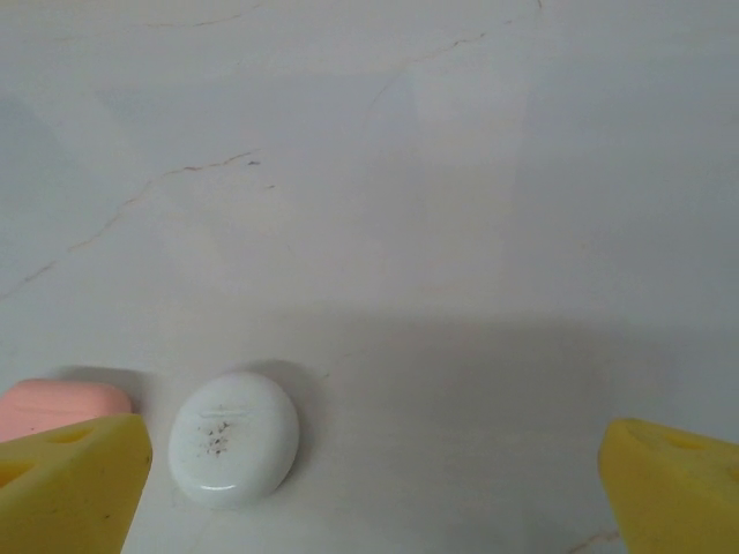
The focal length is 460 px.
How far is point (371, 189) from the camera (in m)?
0.239
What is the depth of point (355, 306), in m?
0.205
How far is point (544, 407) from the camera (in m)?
0.168
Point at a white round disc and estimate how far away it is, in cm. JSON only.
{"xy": [234, 438], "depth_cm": 16.0}
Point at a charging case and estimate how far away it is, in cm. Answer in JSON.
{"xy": [58, 404], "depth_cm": 18.2}
